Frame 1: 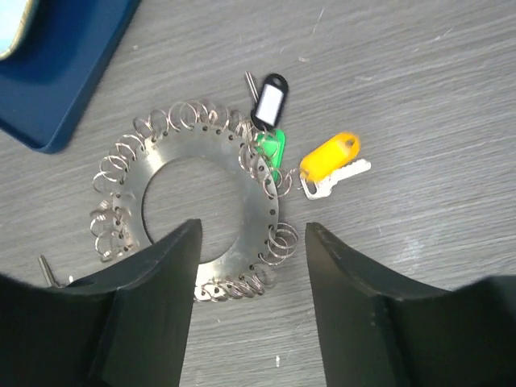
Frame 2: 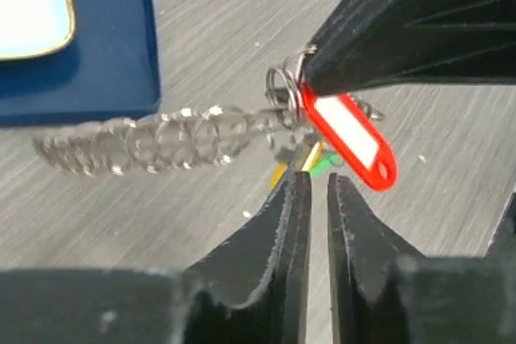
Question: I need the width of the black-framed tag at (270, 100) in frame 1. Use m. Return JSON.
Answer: {"estimate_m": 0.019}

